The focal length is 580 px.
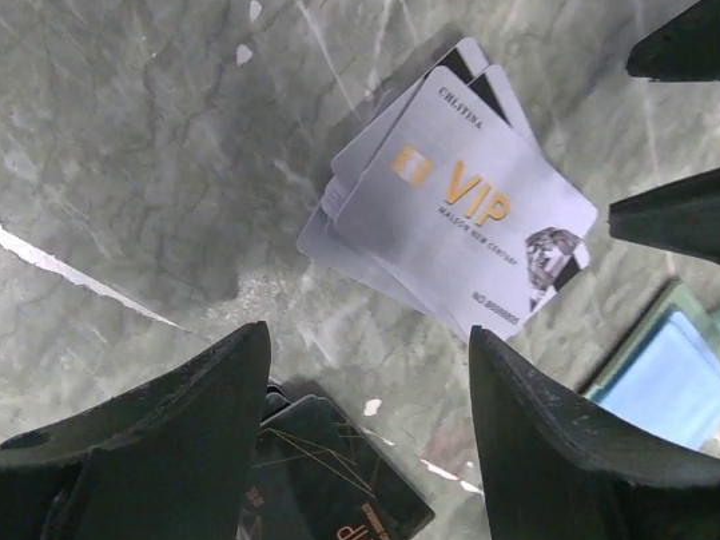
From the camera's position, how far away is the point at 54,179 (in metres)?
0.14

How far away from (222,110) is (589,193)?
0.437 ft

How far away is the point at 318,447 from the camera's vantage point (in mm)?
191

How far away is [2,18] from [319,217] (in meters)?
0.09

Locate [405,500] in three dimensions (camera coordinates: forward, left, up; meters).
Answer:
(0.218, -0.017, -0.088)

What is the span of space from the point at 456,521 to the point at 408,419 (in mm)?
67

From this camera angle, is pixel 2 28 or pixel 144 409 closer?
pixel 144 409

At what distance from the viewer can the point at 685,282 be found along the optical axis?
0.814 ft

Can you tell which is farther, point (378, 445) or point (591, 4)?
point (378, 445)

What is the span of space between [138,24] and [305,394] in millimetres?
117

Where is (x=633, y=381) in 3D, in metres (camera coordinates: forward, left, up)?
(0.244, -0.119, -0.049)

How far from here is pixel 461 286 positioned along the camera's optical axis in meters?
0.19

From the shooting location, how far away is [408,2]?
0.15 metres

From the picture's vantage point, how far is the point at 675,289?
9.48 inches

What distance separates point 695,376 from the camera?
0.26 metres

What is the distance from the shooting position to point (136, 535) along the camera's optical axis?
0.07 m

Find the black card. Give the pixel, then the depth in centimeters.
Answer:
(341, 528), 20.9 centimeters

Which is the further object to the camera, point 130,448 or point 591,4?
point 591,4
